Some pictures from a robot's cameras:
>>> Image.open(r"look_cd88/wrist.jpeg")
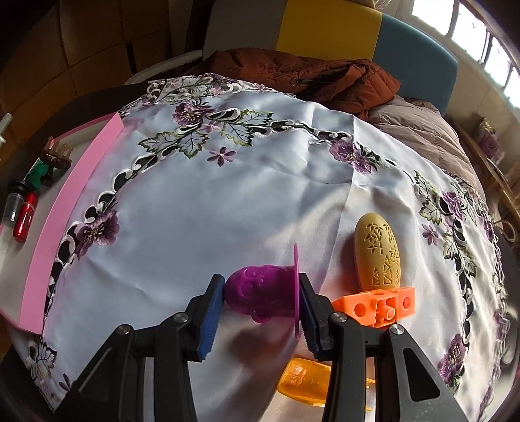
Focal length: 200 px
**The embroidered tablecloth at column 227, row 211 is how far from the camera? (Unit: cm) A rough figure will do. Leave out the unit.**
16

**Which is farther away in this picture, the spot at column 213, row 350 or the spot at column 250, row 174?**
spot at column 250, row 174

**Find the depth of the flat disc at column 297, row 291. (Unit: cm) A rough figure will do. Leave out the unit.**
9

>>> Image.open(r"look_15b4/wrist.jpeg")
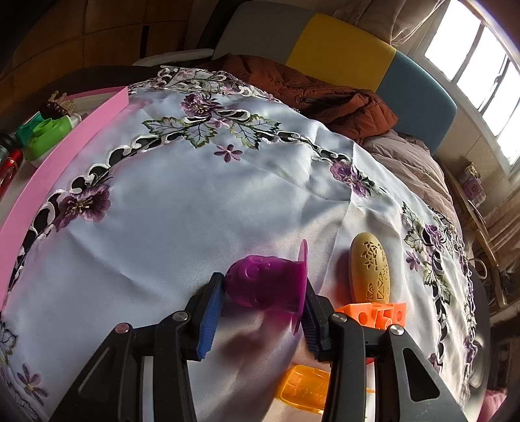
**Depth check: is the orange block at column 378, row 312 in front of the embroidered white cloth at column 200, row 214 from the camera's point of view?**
yes

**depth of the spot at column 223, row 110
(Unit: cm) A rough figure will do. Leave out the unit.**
24

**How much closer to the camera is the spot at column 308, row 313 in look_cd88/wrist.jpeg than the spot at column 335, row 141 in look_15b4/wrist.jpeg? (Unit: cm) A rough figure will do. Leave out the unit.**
20

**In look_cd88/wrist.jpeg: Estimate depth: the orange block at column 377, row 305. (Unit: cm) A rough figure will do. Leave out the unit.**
10

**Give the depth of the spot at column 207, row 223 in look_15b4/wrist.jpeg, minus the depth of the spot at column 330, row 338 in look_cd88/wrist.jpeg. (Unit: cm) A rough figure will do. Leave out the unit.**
7

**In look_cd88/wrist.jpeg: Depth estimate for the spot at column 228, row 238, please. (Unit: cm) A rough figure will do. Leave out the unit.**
15

